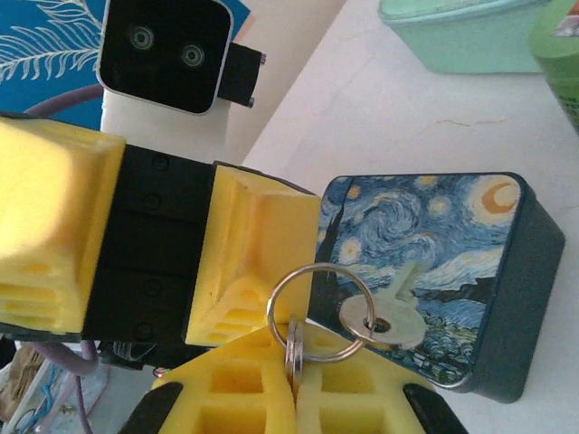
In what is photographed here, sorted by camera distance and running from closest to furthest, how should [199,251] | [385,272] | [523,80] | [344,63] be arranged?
[199,251] < [385,272] < [523,80] < [344,63]

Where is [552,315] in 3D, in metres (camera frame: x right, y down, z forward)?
(0.170, 0.064, 0.224)

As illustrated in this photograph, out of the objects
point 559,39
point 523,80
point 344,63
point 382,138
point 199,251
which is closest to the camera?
point 199,251

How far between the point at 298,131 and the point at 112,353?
429 mm

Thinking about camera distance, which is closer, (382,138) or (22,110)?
(382,138)

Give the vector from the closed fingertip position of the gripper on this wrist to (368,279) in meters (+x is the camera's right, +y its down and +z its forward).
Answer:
(0.057, 0.012, 0.159)

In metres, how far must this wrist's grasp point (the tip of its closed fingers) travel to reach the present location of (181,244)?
0.06

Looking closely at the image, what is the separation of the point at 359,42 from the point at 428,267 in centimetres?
47.2

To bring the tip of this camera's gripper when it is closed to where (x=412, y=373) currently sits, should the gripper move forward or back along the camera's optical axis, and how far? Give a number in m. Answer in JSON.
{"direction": "back", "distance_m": 0.026}

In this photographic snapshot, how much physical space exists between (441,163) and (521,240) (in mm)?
162

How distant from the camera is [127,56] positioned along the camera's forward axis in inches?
5.07

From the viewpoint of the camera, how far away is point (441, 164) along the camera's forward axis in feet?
1.12

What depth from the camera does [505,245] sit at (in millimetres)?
191

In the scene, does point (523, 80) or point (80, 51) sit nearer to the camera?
point (523, 80)

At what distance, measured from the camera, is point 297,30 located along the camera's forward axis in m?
0.73

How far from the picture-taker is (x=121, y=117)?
13.7 cm

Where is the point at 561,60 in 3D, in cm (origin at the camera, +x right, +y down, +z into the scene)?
(14.2, -8.0, 18.1)

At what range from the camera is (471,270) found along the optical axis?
199 millimetres

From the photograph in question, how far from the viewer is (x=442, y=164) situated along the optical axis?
34.2 cm

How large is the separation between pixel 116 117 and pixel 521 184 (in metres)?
0.21

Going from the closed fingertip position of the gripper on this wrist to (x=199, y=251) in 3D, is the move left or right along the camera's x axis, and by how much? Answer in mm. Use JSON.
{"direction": "left", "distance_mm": 34}

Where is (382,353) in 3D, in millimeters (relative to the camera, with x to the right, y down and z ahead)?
(59, 86, 219)

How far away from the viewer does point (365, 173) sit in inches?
16.66

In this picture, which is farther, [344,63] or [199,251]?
[344,63]

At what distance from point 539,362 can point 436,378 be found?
0.271ft

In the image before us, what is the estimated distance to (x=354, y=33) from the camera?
1.969ft

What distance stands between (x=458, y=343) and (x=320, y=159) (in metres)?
0.36
